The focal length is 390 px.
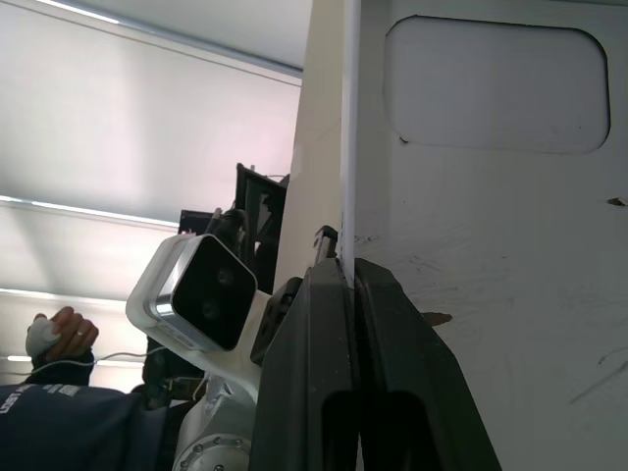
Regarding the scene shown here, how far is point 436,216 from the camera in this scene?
0.121 meters

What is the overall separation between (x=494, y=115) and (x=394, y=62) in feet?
0.129

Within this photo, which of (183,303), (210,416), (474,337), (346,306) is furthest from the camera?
(210,416)

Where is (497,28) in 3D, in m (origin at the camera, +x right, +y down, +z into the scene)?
(0.070, -0.077, 0.143)

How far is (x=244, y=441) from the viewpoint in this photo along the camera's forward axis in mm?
230

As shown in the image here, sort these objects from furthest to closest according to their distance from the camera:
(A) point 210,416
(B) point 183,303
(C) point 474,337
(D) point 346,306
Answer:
(A) point 210,416
(B) point 183,303
(C) point 474,337
(D) point 346,306

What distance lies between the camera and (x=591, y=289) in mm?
120

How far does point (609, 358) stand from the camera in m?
0.113

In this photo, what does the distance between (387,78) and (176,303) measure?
119 mm

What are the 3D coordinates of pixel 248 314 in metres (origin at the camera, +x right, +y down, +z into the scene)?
(-0.032, 0.042, 0.207)

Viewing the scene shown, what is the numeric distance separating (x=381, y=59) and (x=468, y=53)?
0.107ft

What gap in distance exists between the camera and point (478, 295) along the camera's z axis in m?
0.116

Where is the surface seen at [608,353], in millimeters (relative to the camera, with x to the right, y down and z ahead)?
(88, 35, 113)

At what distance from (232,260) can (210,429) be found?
124 mm

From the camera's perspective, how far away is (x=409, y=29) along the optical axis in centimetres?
14.0

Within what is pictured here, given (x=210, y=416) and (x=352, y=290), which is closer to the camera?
(x=352, y=290)

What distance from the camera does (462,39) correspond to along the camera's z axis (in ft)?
0.461

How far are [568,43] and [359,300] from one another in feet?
0.452

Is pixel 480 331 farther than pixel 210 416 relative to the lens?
No

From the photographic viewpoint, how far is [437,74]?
0.448 ft

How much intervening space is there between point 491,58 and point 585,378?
111 millimetres

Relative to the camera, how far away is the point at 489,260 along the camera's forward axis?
0.119 meters

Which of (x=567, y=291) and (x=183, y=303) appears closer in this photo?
(x=567, y=291)
